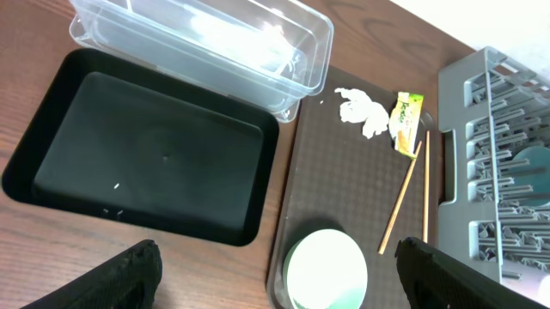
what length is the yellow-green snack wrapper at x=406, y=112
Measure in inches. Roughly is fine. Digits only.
5
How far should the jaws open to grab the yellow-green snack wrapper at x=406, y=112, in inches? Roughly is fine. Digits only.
2
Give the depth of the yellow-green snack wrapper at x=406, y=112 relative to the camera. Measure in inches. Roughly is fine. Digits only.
20
